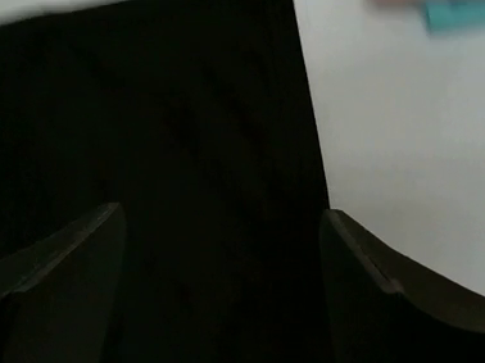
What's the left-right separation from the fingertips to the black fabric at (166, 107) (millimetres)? Around 43 mm left.
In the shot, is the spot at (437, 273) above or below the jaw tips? The spot at (437, 273) appears below the jaw tips in the shot.
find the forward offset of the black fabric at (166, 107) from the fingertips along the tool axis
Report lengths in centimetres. 15.0 cm in the pointing direction.
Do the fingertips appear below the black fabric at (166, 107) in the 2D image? Yes.
